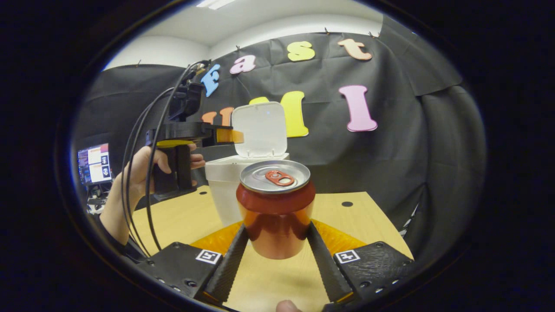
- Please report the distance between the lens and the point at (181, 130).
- 106mm
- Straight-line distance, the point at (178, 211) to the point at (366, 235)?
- 808mm
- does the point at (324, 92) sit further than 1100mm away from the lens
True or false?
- False
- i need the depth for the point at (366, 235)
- 311mm
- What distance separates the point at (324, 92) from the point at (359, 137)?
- 332mm
